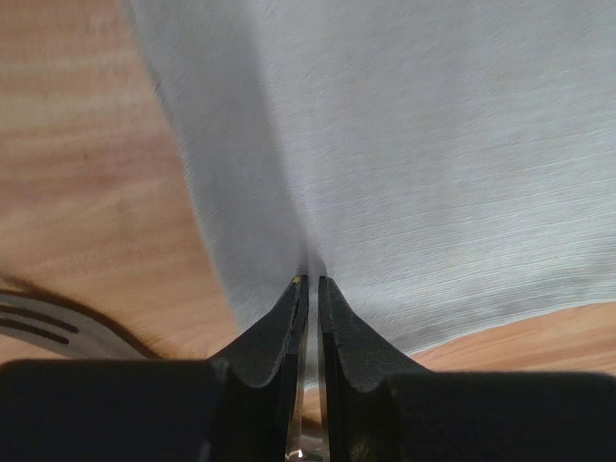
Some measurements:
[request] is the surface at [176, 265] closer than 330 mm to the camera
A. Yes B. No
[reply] A.
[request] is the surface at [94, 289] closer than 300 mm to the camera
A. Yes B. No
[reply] A.
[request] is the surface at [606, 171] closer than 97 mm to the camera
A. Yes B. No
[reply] B.
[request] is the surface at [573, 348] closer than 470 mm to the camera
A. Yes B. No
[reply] A.
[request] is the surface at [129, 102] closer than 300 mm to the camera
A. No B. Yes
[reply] B.
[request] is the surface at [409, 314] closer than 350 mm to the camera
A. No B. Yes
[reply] B.
